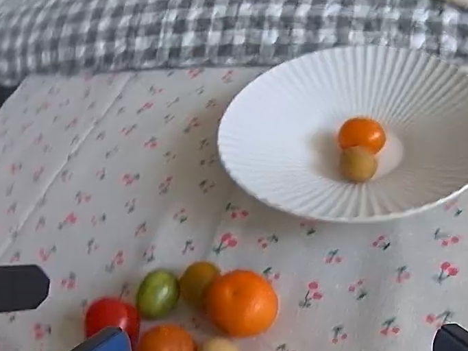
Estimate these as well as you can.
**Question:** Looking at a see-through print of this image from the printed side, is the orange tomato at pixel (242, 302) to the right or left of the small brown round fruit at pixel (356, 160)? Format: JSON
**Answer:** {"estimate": "left"}

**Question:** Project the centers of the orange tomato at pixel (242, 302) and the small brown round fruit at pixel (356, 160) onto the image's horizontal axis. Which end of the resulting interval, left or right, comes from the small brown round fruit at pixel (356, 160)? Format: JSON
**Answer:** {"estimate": "right"}

